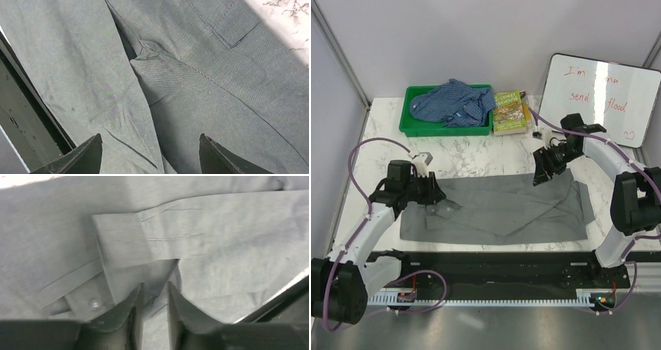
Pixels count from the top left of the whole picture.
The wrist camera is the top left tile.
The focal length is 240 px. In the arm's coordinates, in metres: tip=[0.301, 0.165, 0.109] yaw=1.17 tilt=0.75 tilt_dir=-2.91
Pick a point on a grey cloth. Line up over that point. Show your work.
Grey cloth: pixel (202, 97)
Where the gripper would land: (198, 106)
Gap right in the picture ≈ 0.004 m
Gap up in the picture ≈ 0.009 m
Picture right, in the arm's axes = (cos(yaw), sin(yaw)) = (cos(1.17), sin(1.17)) = (0.390, 0.921)
Picture up, in the arm's axes = (-sin(yaw), cos(yaw)) = (-0.921, 0.390)
Move = gap right * picture right + gap up * picture up = 0.004 * (0.390, 0.921) + 0.009 * (-0.921, 0.390) = (-0.007, 0.007) m
New position = tip + move = (0.301, 0.165) + (-0.007, 0.007) = (0.294, 0.172) m
Length of the move = sqrt((-0.007)^2 + 0.007^2) = 0.010 m
Lined up to begin with (within 0.02 m)? 0.010 < 0.02, so yes
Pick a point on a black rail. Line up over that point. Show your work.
Black rail: pixel (9, 97)
Where the gripper would land: (198, 106)
Gap right in the picture ≈ -0.341 m
Gap up in the picture ≈ -0.031 m (measured in the arm's xy plane; from this camera angle, the point appears above the landing spot)
Picture right, in the arm's axes = (cos(yaw), sin(yaw)) = (cos(1.17), sin(1.17)) = (0.390, 0.921)
Picture up, in the arm's axes = (-sin(yaw), cos(yaw)) = (-0.921, 0.390)
Move = gap right * picture right + gap up * picture up = -0.341 * (0.390, 0.921) + (-0.031) * (-0.921, 0.390) = (-0.104, -0.326) m
New position = tip + move = (0.301, 0.165) + (-0.104, -0.326) = (0.197, -0.161) m
Length of the move = sqrt((-0.104)^2 + (-0.326)^2) = 0.342 m
Lined up to begin with (within 0.02 m)? 0.342 >= 0.02, so no
